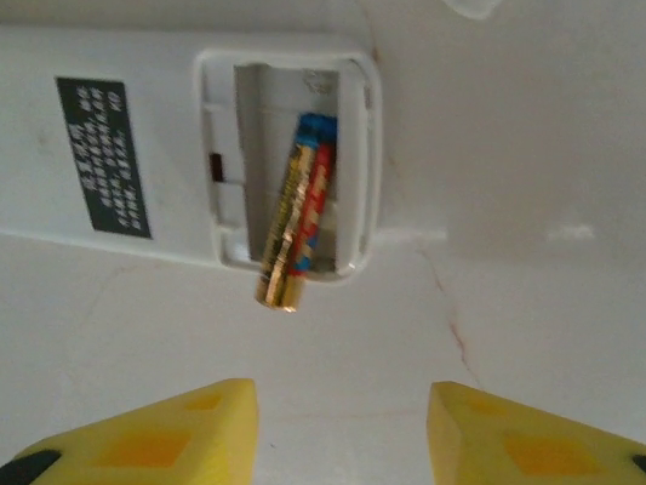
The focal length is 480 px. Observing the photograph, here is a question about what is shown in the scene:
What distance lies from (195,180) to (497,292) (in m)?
0.076

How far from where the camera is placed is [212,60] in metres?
0.092

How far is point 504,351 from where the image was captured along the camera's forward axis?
0.123 meters

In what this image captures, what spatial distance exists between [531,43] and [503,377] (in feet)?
0.277

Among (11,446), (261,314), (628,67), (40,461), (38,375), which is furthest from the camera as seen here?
(11,446)

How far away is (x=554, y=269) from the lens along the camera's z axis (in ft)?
0.358

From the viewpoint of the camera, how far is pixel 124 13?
10.9 centimetres

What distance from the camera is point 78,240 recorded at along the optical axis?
0.125 metres

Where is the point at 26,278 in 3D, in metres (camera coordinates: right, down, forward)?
(-0.100, 0.012, 0.162)

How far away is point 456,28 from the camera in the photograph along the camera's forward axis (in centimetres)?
9.2

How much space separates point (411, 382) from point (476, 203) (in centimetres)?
5.8

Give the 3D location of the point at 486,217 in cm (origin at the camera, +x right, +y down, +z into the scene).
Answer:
(3.8, -0.6, 10.8)

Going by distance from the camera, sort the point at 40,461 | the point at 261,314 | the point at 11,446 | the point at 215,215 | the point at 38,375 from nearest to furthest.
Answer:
the point at 40,461 < the point at 215,215 < the point at 261,314 < the point at 38,375 < the point at 11,446

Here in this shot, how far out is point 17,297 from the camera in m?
0.168

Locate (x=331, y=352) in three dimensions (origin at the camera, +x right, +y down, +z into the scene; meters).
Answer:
(0.003, 0.032, 0.140)

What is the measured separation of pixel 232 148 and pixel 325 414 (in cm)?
9.4

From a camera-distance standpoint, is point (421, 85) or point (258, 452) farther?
point (258, 452)

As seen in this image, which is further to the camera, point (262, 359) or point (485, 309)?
point (262, 359)

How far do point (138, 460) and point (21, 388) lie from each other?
15.6 centimetres

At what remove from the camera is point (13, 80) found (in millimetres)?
108

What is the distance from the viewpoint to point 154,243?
117 millimetres

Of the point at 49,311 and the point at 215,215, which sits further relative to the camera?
the point at 49,311

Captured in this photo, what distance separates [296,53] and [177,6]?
0.037 meters
